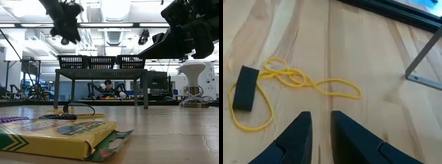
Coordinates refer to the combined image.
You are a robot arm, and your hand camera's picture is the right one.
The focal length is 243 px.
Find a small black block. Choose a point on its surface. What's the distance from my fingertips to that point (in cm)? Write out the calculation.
Where the fingertips would meet: at (327, 125), depth ≈ 10.9 cm
Small black block: at (245, 89), depth ≈ 25.9 cm
Ahead = object depth − fingertip depth = 25.9 − 10.9 = 15.0 cm
Right of the fingertips ≈ -7.2 cm
Down from the fingertips ≈ -1.3 cm
Straight-line distance = √(ahead² + right² + down²) = √(15.0² + (-7.2)² + (-1.3)²) = 16.7 cm
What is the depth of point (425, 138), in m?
0.309
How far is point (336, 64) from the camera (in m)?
0.365
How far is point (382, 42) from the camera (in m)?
0.465
